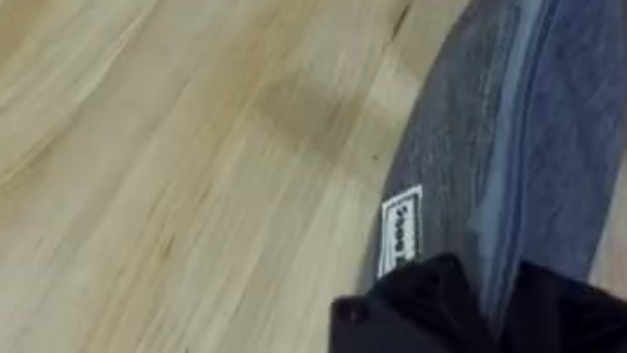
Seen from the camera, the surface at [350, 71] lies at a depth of 342 millimeters.
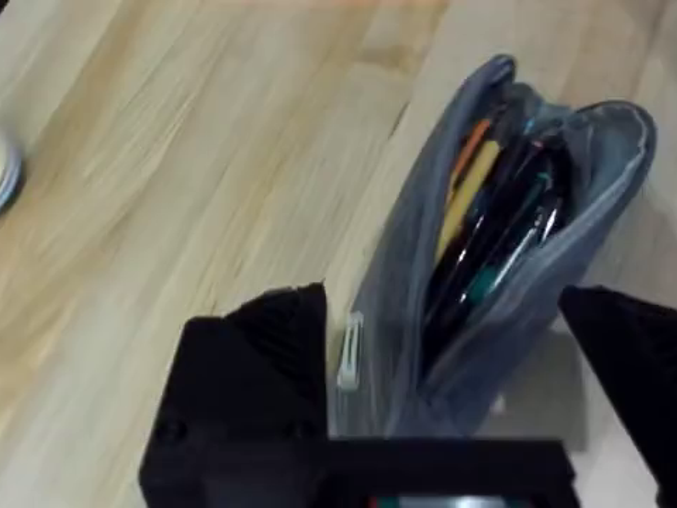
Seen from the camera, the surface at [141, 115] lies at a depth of 359 millimeters.
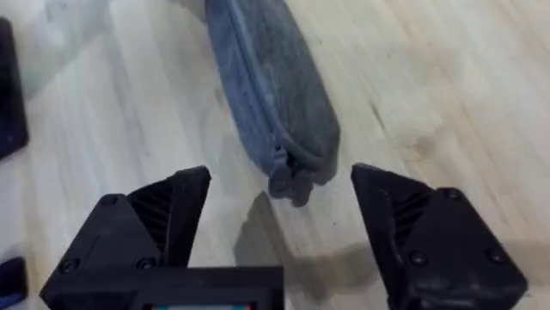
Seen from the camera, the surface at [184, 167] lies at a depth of 325 millimeters.
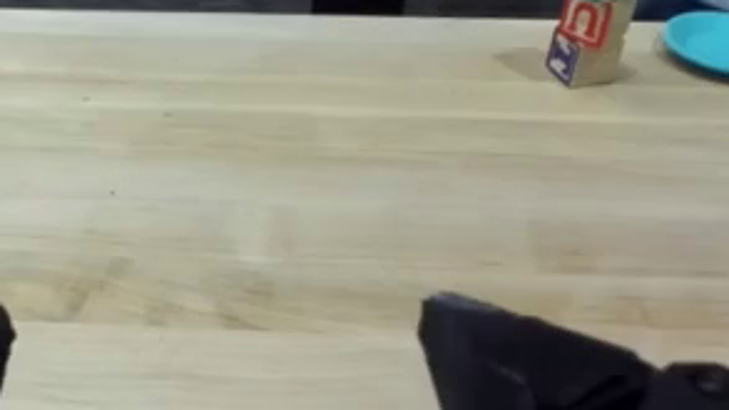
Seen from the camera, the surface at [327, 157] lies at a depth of 509 millimeters.
